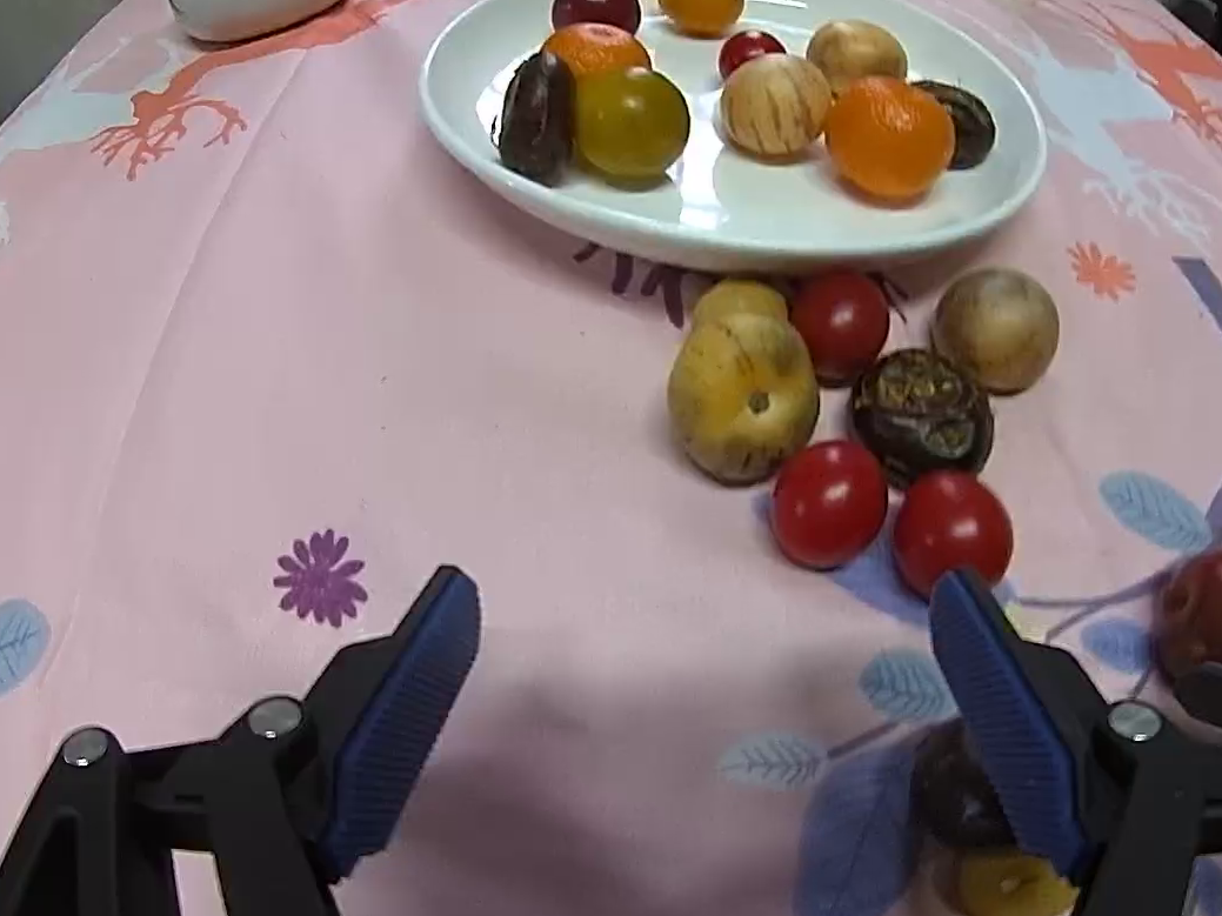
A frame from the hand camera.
**Question:** Which half of the frame is the better place to drop a tool that must not touch the orange at x=888, y=132, right or left?
**Answer:** left

**Question:** To put the small red tomato at x=829, y=492 at the image centre by sliding the object itself, should it move right or left?
**Answer:** left

